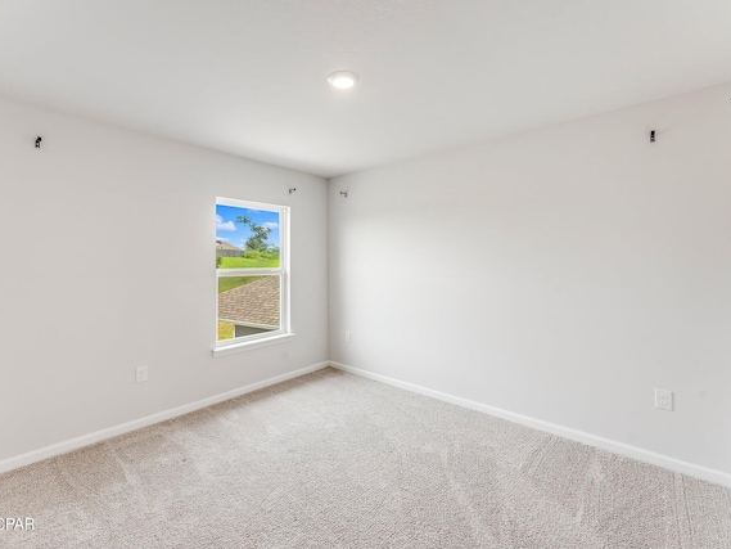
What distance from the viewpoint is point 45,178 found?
233 centimetres

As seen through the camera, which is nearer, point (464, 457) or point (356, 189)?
point (464, 457)

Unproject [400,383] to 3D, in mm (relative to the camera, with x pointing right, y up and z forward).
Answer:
(343, -1099, 3729)

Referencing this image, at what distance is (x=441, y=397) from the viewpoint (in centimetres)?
342

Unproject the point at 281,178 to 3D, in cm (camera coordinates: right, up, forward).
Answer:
(-87, 100, 381)

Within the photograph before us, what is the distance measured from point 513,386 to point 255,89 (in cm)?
282

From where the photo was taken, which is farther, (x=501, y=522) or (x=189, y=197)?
(x=189, y=197)

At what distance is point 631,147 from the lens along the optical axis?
2433mm

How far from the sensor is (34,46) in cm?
167

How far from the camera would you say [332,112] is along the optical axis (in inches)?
96.8

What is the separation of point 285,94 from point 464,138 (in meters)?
1.52

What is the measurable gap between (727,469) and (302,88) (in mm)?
3249

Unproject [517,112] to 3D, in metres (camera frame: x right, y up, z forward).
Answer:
(1.01, 1.08, 2.51)

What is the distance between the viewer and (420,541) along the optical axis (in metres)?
1.69

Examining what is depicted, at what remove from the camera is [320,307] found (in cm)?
431

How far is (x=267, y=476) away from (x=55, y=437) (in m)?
1.50

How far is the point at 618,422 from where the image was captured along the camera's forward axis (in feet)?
8.25

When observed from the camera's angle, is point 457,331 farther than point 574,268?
Yes

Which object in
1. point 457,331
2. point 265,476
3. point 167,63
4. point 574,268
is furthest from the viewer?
point 457,331

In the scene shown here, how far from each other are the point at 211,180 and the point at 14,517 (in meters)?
2.52

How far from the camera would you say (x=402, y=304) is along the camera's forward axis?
12.1 ft

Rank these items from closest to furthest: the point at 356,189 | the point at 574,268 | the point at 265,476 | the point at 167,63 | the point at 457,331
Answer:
the point at 167,63 < the point at 265,476 < the point at 574,268 < the point at 457,331 < the point at 356,189

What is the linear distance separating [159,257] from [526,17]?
283 centimetres
